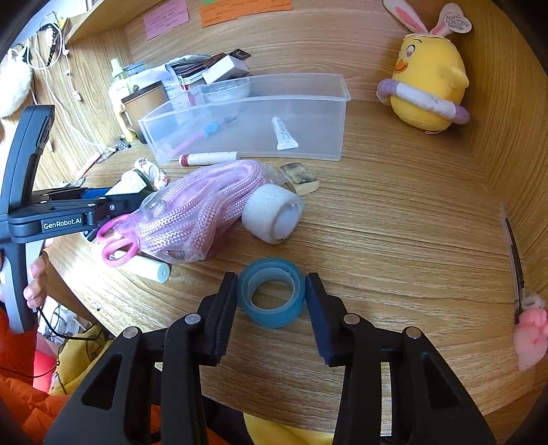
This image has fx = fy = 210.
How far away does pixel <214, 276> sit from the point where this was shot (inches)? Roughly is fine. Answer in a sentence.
From the lens, pixel <214, 276> is about 6 in away.

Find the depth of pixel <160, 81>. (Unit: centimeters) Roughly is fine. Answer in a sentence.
The distance from the camera to pixel <160, 81> is 29 cm.

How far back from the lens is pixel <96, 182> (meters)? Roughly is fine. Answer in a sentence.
Relative to the camera, pixel <96, 182> sits at a depth of 0.30 m.

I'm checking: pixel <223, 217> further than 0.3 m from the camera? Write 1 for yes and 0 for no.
0

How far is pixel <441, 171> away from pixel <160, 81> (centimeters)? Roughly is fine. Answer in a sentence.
The segment joining pixel <441, 171> and pixel <160, 81> has a length of 47 cm.

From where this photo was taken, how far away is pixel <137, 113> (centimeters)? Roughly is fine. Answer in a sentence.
From where the picture was taken, pixel <137, 113> is about 29 cm away.

